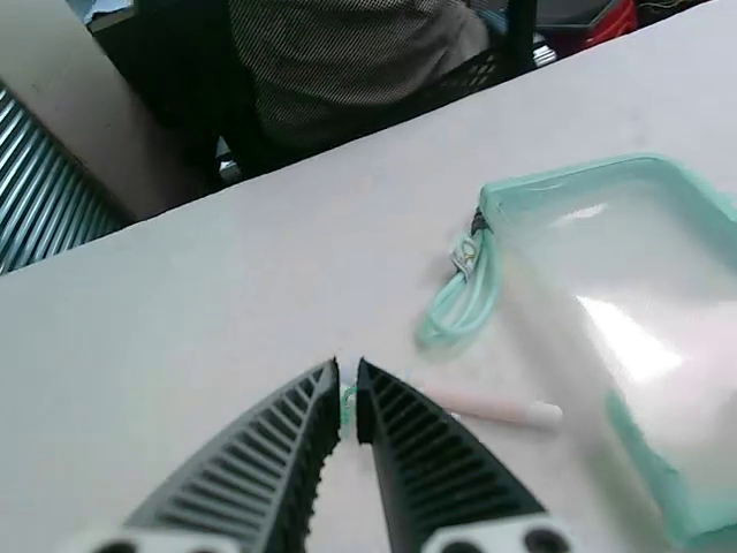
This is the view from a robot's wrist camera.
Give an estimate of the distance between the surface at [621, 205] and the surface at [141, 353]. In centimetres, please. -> 35.0 cm
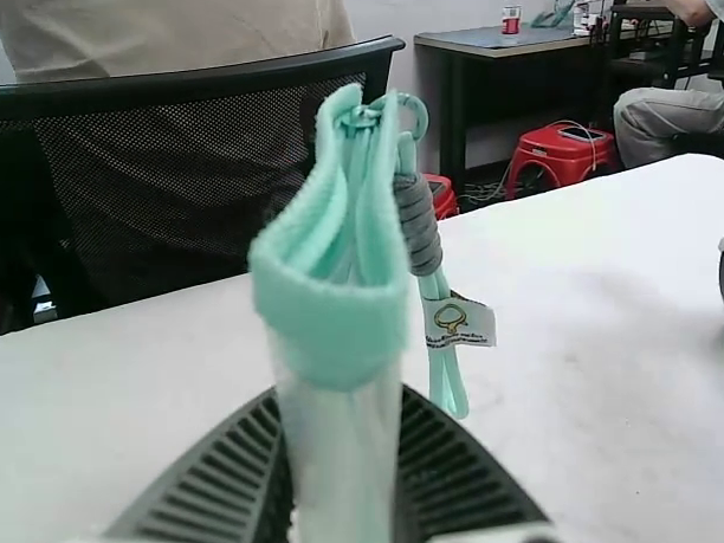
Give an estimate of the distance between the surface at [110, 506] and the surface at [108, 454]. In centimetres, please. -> 3.9 cm
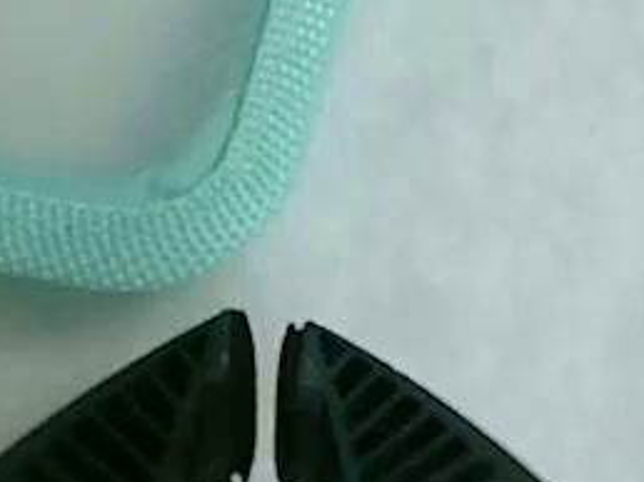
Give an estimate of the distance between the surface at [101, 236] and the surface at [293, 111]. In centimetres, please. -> 3.2 cm
